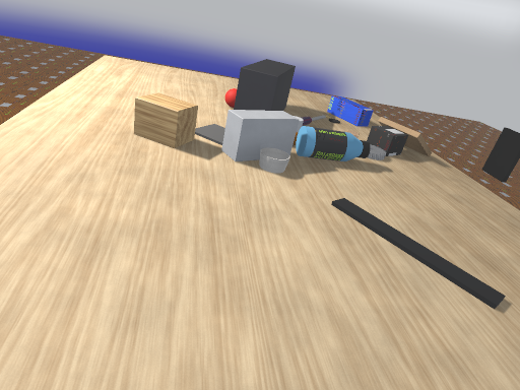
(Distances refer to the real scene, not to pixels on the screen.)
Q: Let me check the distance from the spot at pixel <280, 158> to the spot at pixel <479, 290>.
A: 30 cm
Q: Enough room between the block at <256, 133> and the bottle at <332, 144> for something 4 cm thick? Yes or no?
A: no
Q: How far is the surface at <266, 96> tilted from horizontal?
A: 90 deg
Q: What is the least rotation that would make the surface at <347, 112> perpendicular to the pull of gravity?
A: 90 deg
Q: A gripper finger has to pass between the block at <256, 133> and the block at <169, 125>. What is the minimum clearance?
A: 5 cm
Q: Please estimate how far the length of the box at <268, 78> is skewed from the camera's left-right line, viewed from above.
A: 76 deg
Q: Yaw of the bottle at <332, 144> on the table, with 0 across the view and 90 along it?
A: 11 deg
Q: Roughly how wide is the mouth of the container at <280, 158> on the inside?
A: 4 cm
